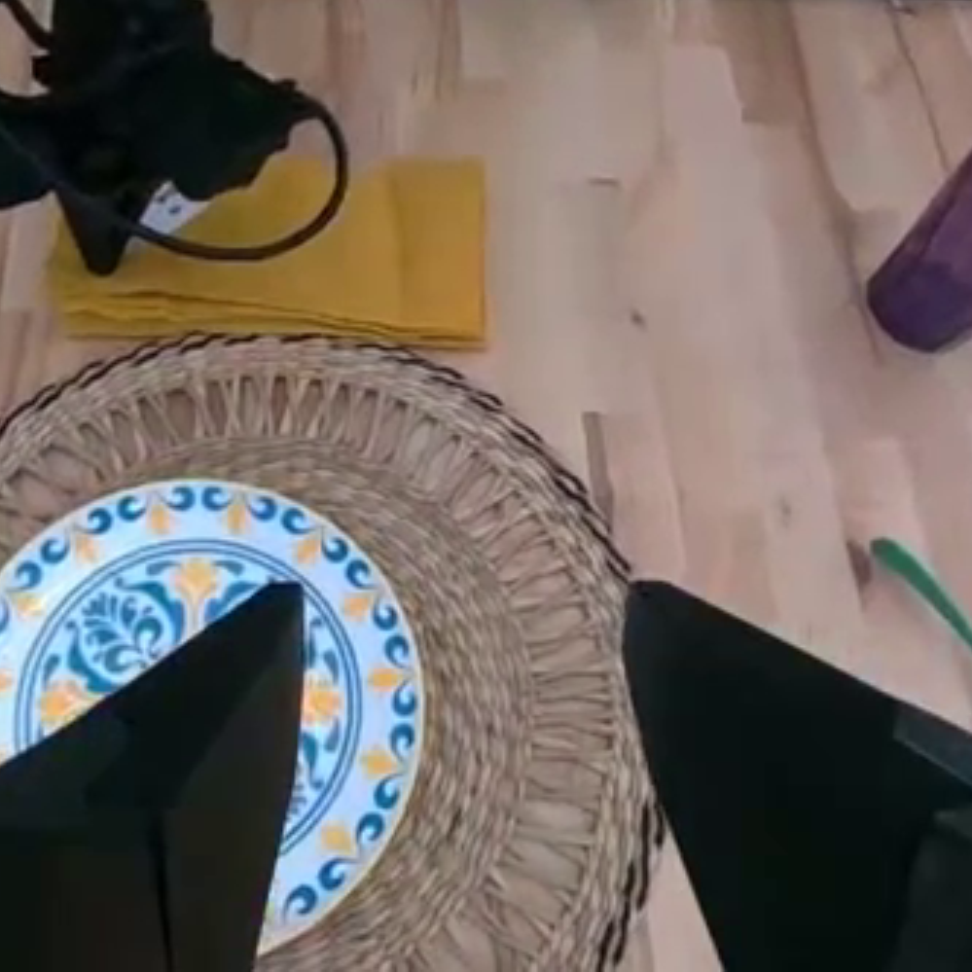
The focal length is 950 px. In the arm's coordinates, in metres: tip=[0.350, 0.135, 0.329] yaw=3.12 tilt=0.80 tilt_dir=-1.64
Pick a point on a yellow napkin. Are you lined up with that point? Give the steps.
Yellow napkin: pixel (383, 281)
Where the gripper would land, going straight down: (364, 820)
Offset right in the picture ≈ 0.009 m
Offset up in the picture ≈ 0.274 m
Picture right, in the arm's axes = (cos(yaw), sin(yaw)) = (cos(3.12), sin(3.12)) = (-1.000, 0.022)
Picture up, in the arm's axes = (-sin(yaw), cos(yaw)) = (-0.022, -1.000)
Move = offset right × picture right + offset up × picture up = 0.009 × (-1.000, 0.022) + 0.274 × (-0.022, -1.000) = (-0.015, -0.274) m
New position = tip + move = (0.350, 0.135) + (-0.015, -0.274) = (0.335, -0.139) m
Distance to move = √((-0.015)² + (-0.274)²) = 0.274 m
Lined up (within 0.02 m)? 0.274 ≥ 0.02, so no
